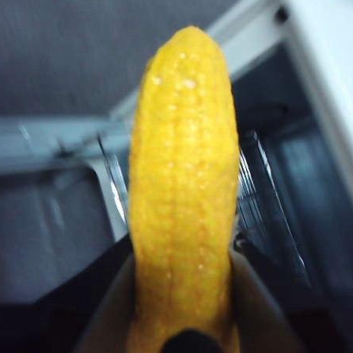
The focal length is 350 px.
### what depth is the corn at pixel [183, 172] at
Report lengths in cm. Just the number.
9.6

### Compare the spot at [176, 111] with the spot at [58, 324]: which one is closer to the camera?
spot at [58, 324]

### Is the spot at [193, 344] more in the foreground than the spot at [340, 83]? Answer yes or no.
yes

### depth from camera for the spot at [255, 287]
Report lengths in cm. Just the number.
9.3

### What's the camera depth reading for the spot at [91, 333]? Report lengths in cm. Just the number.
7.9

### Could you estimate how far the spot at [52, 7] is from the camera? Report lengths in cm. Just the number.
32.1

